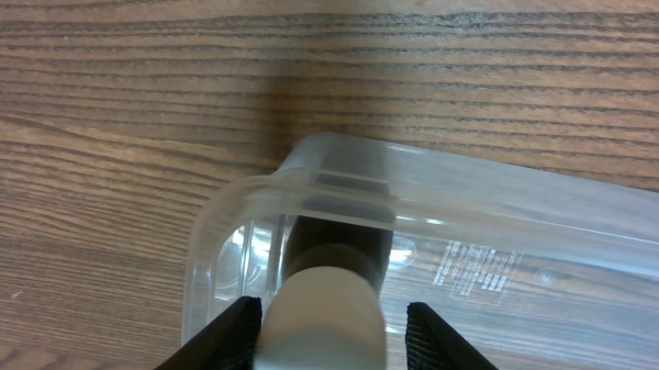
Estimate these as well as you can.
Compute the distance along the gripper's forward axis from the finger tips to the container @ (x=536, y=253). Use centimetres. 8.7 centimetres
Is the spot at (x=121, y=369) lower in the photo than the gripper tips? yes
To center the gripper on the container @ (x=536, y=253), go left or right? right
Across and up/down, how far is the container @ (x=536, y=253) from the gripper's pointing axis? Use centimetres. right: 11.1 centimetres / down: 4.3 centimetres
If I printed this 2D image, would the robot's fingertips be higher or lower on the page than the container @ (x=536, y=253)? lower
